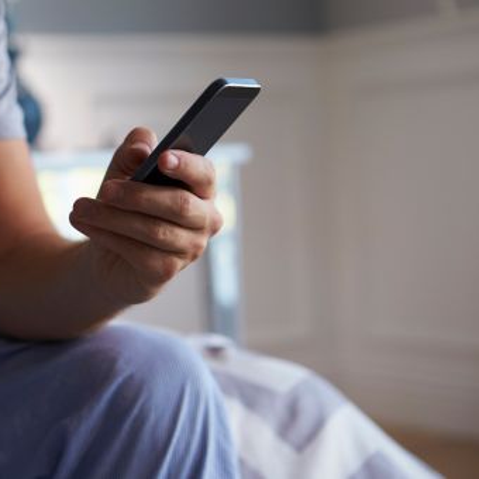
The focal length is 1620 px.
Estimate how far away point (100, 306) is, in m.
1.131
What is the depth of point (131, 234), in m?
1.007
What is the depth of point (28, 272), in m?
1.226
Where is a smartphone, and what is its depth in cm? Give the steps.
Pixel: (200, 126)
Endpoints: (135, 181), (252, 79)
Apparent size = √((252 − 135)² + (181 − 79)²) = 155 px
Real size ≈ 9.1 cm
Depth = focal length × real size / apparent size = 1620 × 9.1 / 155 = 95.1 cm
